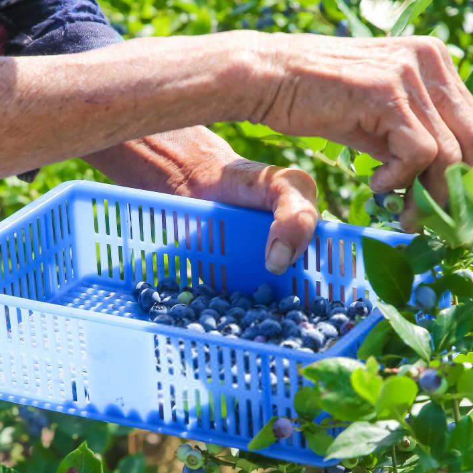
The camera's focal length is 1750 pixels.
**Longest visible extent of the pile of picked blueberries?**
About 6.0 inches.

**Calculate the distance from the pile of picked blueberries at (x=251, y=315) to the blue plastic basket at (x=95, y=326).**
About 5.6 inches.

